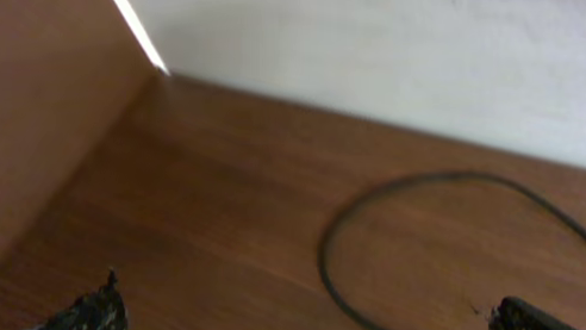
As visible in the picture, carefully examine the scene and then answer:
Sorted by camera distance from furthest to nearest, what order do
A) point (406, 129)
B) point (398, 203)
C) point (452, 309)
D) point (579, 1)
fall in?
point (406, 129)
point (398, 203)
point (452, 309)
point (579, 1)

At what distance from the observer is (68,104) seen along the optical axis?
1.034ft

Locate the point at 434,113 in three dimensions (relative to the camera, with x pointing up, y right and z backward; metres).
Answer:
(0.038, 0.106, -0.284)

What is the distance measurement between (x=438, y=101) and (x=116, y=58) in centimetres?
27.2

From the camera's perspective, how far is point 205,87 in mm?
401

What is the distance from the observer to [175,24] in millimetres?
330

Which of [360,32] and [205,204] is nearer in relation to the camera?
[360,32]

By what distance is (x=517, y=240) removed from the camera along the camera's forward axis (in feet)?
0.824

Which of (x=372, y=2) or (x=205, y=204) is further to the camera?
(x=205, y=204)

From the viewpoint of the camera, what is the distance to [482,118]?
267 mm

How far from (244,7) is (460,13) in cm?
14.9

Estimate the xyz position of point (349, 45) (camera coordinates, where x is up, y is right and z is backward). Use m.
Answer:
(0.083, 0.040, -0.269)

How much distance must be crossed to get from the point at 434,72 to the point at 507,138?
7.7cm

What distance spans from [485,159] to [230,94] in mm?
241

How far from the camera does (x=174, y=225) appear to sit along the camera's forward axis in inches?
12.15

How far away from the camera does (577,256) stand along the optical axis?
0.777ft

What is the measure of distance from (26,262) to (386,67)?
312mm

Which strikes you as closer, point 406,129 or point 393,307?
point 393,307

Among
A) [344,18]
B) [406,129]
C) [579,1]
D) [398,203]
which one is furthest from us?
[406,129]

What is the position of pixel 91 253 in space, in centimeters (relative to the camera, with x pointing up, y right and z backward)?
(-6.8, -15.6, -30.6)

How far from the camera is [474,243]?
25.5cm

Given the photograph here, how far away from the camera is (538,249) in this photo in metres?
0.245

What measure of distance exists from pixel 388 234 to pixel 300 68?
145mm
